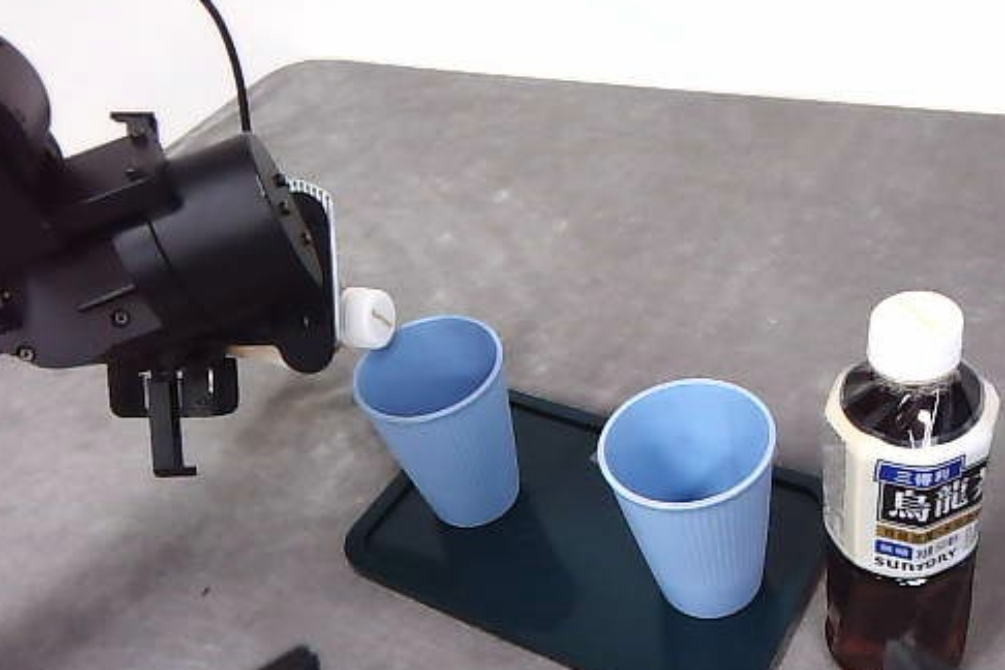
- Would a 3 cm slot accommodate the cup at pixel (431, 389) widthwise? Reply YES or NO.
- NO
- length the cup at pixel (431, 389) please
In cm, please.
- 12.1 cm or so.
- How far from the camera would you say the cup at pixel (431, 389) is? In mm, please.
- Close to 540 mm.
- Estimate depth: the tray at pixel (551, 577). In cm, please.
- It's roughly 52.0 cm from the lens.
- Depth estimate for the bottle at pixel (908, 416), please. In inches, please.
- 13.1 in from the camera.
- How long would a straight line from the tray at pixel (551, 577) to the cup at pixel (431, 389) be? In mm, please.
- 130 mm
